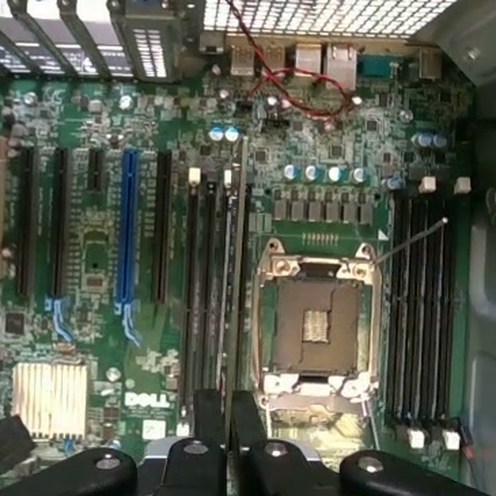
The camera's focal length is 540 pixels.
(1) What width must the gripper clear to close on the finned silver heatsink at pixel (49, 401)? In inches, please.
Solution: Something like 1.7 inches.
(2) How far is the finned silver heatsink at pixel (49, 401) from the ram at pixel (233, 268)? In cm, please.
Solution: About 13.5 centimetres apart.
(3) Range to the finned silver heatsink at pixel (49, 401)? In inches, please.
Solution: I'd say 12.5 inches.
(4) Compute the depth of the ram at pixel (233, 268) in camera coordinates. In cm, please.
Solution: Looks like 32.3 centimetres.
